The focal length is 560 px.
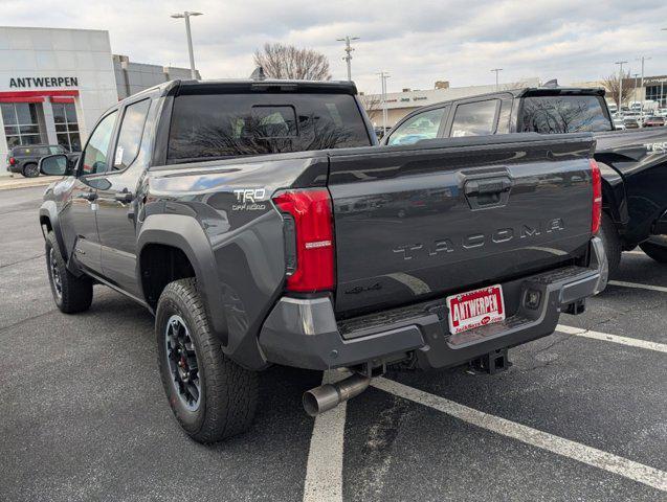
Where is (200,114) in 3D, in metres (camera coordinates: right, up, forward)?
(-0.82, 0.84, 3.46)

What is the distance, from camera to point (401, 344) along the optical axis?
2283 millimetres

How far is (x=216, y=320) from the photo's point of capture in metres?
2.55

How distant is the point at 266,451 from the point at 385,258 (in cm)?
128

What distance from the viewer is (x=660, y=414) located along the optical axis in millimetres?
3043

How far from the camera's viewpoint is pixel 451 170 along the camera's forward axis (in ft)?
8.03

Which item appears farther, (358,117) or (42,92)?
(42,92)

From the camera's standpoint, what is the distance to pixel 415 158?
2.32 m

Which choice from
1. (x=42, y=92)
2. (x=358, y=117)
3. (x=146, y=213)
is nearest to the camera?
(x=146, y=213)

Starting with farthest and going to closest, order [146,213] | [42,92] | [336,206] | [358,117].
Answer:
[42,92]
[358,117]
[146,213]
[336,206]

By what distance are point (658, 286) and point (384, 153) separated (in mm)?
4439

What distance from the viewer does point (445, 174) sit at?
2428 mm

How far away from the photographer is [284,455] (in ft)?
9.26

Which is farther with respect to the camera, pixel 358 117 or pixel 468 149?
pixel 358 117

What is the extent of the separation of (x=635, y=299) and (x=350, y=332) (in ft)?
12.7

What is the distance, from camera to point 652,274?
591cm

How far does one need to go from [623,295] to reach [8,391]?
16.8ft

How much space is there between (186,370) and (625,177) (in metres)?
4.01

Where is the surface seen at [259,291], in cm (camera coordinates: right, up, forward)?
(-30, -16, 229)

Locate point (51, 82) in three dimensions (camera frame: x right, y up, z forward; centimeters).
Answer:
(-1745, 1048, 3466)

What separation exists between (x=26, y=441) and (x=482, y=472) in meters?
2.44

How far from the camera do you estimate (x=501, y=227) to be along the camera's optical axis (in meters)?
2.60
